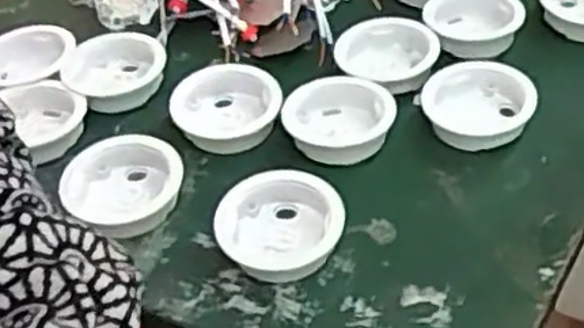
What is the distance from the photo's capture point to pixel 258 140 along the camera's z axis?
56.6 centimetres

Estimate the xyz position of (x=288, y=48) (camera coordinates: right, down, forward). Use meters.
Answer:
(-0.003, -0.090, 0.658)

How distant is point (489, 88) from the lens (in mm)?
592

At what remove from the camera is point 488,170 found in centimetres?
54.4

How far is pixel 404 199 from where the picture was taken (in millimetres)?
531

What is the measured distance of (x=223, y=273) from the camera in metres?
0.498

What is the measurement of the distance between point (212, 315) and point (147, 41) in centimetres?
25.7

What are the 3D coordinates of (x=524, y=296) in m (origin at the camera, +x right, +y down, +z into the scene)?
(0.129, 0.073, 0.466)

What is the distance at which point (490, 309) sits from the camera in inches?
18.20

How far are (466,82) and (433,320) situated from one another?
19.8 cm

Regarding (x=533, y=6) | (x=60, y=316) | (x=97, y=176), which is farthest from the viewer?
(x=533, y=6)

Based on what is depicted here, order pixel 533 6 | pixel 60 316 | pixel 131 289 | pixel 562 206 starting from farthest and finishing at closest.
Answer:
pixel 533 6
pixel 562 206
pixel 131 289
pixel 60 316

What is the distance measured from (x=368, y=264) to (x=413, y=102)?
0.515 feet

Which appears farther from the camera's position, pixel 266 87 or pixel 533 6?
pixel 533 6

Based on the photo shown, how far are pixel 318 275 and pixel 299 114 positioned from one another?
0.136 m

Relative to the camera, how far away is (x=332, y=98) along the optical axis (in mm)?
595

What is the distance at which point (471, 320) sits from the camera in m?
0.460

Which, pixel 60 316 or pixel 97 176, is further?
pixel 97 176

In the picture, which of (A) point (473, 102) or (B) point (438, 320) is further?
(A) point (473, 102)

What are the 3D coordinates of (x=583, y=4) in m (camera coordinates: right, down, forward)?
(0.234, -0.128, 0.674)

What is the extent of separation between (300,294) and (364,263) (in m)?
0.043

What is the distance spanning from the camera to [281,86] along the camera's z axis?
23.83 inches

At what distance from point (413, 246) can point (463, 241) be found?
3.0 centimetres
